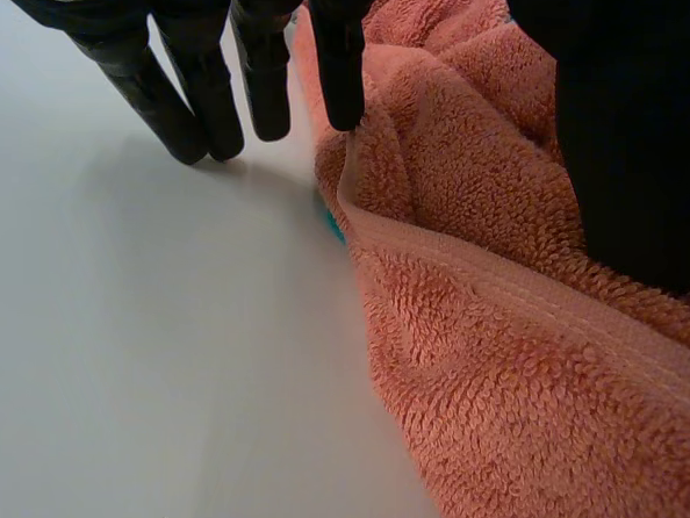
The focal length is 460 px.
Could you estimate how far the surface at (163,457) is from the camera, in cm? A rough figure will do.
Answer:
~12 cm
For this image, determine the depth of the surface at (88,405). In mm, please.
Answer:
~124 mm
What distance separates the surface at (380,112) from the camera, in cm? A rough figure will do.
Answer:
~16 cm
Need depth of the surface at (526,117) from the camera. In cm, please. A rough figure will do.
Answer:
~13 cm
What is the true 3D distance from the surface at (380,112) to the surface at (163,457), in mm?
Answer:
~130 mm
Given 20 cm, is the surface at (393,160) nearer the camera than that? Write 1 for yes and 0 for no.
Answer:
1
